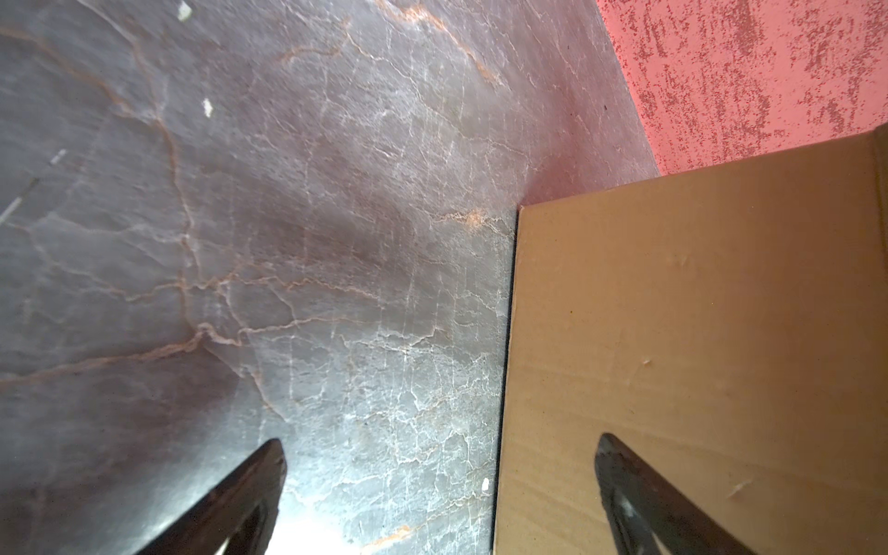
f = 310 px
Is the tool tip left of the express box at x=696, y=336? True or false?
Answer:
true
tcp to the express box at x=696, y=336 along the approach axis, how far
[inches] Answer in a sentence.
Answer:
In the gripper's forward direction, the gap from the tips to the express box at x=696, y=336 measures 2.2 in.
